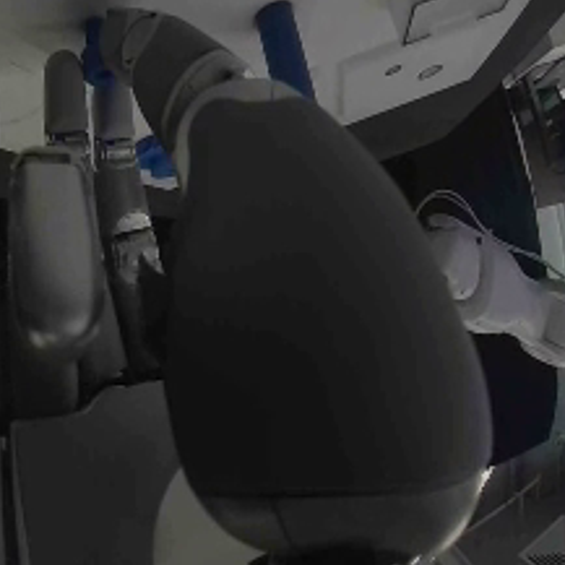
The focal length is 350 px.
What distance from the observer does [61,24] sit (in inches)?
3.39

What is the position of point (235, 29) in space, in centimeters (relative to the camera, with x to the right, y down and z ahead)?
(-1.6, -8.3, 12.7)

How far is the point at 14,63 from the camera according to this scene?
0.11m

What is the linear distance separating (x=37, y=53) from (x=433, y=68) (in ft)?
0.95

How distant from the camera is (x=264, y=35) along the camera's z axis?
0.12 meters

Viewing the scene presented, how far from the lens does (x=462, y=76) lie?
0.34 m

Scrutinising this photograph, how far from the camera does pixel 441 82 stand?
0.32 meters

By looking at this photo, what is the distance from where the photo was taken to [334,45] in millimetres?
193

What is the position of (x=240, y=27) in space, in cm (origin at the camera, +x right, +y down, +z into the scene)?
(-1.4, -8.3, 12.7)

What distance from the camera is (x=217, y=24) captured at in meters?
0.12

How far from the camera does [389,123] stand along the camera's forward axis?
44.4 centimetres

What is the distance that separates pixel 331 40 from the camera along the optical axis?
0.610 ft

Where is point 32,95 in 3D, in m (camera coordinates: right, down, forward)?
(-0.125, -0.072, 0.133)

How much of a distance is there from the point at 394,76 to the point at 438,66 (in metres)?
0.05
